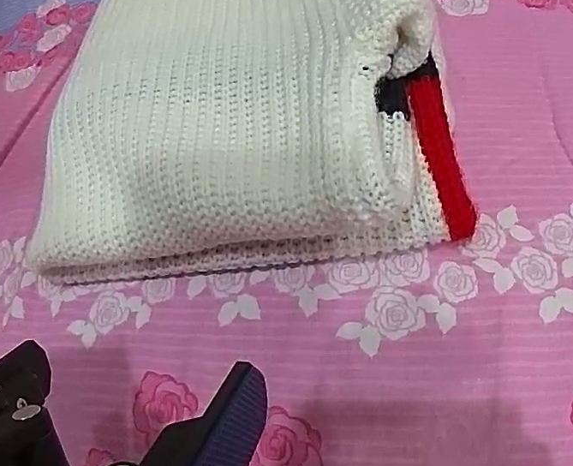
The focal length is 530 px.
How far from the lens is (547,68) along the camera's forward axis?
29.3 centimetres

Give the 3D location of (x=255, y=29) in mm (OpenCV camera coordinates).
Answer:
(-20, -104, 264)

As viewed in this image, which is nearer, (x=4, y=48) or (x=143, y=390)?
(x=143, y=390)

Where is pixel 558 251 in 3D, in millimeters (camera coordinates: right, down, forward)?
(126, 9, 226)

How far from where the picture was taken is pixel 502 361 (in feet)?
0.675

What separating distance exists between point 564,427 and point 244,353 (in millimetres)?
142

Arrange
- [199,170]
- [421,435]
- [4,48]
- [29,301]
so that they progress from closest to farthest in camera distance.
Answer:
[421,435], [199,170], [29,301], [4,48]

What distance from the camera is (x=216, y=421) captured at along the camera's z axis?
0.324 feet

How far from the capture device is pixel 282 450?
211mm

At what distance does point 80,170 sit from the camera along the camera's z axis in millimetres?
267

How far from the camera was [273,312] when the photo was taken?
24.7 centimetres

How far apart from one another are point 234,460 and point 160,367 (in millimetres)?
153

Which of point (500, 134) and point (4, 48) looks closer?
point (500, 134)

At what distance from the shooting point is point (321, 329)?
0.236m

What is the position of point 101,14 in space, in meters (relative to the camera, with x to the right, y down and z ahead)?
(-0.131, -0.142, 0.322)

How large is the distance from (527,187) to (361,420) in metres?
0.142

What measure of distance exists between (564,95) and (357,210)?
0.166 m

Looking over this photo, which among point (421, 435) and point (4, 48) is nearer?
point (421, 435)

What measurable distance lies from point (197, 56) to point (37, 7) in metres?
0.372

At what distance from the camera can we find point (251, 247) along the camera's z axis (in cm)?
25.2

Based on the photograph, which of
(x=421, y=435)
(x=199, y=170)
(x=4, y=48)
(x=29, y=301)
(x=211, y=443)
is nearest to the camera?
(x=211, y=443)

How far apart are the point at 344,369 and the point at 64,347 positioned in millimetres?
152

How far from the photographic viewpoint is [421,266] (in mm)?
240
